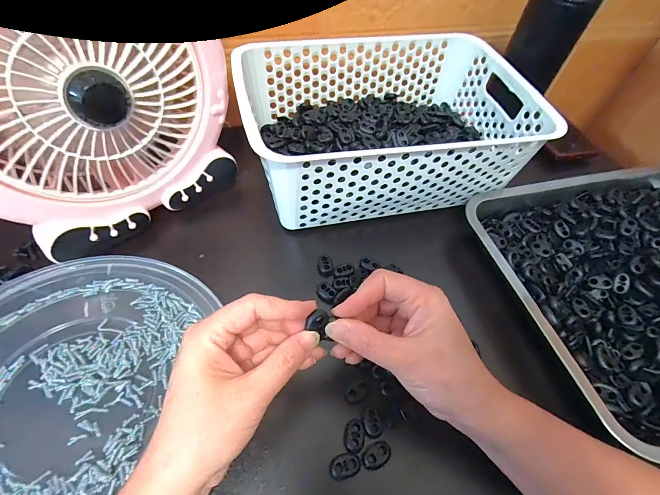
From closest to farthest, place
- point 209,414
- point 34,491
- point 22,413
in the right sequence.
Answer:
point 209,414
point 34,491
point 22,413

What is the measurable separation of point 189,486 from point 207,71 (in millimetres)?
340

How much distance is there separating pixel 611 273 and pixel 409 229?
20.9cm

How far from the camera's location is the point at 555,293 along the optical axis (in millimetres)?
309

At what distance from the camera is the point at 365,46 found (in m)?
0.436

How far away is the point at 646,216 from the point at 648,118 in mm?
991

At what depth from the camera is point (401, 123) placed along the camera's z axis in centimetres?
44.1

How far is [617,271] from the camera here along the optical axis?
34.0 cm

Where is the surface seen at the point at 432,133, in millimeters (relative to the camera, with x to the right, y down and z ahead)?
(131, -146, 429)

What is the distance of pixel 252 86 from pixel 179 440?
397 millimetres

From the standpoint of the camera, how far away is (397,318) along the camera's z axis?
249mm

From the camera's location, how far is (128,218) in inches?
13.26

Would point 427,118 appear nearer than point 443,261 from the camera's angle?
No

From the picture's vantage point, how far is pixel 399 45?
0.445m

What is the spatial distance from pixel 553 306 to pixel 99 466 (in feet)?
1.234

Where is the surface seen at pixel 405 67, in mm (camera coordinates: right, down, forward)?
(107, -252, 470)

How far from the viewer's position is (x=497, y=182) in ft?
1.275

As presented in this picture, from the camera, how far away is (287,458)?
0.295m

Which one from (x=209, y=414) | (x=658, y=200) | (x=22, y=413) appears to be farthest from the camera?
(x=658, y=200)

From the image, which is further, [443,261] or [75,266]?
[443,261]

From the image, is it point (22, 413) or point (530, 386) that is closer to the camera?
point (22, 413)

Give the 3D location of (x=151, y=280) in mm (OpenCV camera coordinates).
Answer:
(-169, 31, 317)

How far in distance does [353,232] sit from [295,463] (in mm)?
240
